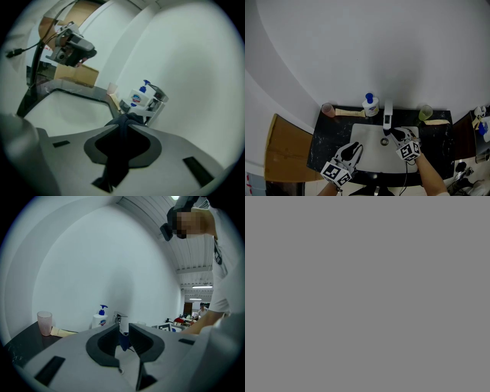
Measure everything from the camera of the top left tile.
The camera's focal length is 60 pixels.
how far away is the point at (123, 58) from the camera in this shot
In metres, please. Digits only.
0.583
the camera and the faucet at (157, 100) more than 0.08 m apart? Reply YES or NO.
YES.
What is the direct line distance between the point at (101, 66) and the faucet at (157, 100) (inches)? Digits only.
36.8
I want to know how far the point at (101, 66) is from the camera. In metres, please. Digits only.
0.819
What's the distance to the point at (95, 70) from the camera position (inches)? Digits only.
30.1
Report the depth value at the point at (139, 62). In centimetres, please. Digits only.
42.3
